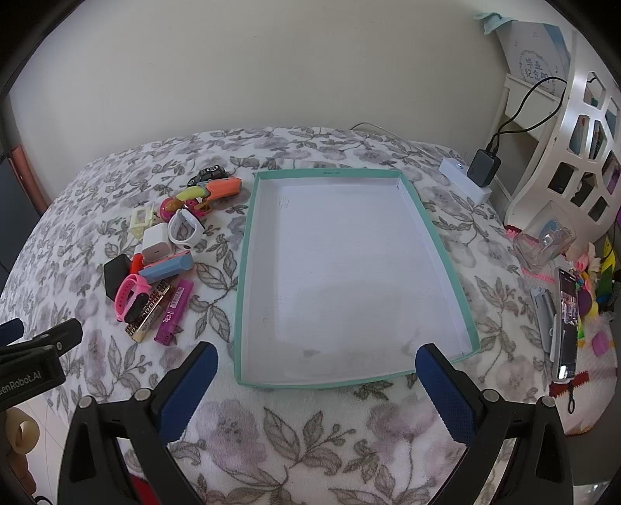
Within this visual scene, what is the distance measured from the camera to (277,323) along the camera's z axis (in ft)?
0.758

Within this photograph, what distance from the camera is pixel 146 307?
0.218m

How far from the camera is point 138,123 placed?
1.572ft

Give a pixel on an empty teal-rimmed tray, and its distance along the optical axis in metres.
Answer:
(248,248), 0.275 metres

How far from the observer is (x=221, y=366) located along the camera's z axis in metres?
0.205

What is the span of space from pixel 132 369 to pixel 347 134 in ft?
1.916

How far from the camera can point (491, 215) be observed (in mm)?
347

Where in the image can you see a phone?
(566, 326)

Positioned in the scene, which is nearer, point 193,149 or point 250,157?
point 250,157

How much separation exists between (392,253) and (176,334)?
26.7cm

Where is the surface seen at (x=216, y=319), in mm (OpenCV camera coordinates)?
(-103, 48, 234)

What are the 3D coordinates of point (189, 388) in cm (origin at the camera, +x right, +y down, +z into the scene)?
(-4.8, 4.4, 7.5)

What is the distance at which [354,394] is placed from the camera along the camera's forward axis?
0.194 metres

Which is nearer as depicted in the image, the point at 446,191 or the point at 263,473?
the point at 263,473

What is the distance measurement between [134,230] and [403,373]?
0.386 m

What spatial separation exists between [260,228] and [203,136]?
41.0 centimetres

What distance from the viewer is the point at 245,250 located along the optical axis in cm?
26.2

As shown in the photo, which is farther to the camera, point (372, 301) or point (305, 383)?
point (372, 301)

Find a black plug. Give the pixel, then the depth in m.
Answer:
(471, 177), 0.352 m

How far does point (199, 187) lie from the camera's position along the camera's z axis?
0.967 feet
